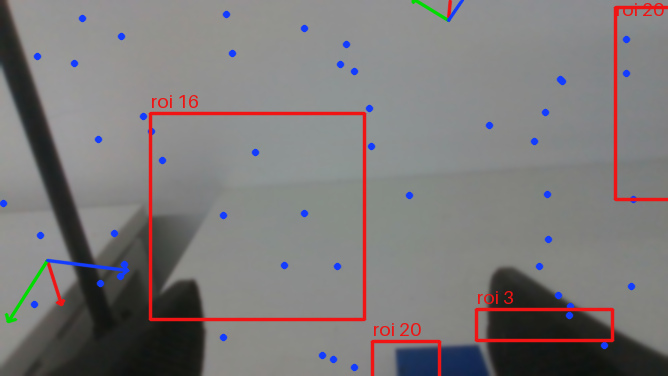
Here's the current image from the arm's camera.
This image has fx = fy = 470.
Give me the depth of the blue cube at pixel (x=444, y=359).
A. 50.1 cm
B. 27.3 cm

B.

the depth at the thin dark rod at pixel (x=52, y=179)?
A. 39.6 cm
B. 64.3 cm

A.

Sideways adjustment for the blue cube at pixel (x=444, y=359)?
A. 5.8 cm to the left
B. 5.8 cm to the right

B.

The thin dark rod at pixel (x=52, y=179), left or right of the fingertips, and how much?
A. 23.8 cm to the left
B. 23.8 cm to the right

A.

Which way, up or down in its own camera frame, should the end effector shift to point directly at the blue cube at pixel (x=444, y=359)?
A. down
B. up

A.

